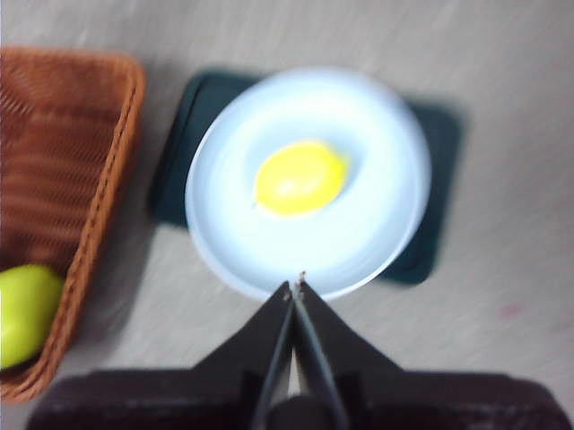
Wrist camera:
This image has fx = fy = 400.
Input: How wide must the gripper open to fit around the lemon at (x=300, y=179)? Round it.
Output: 7 cm.
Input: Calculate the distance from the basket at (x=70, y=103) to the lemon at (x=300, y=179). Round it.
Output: 27 cm.
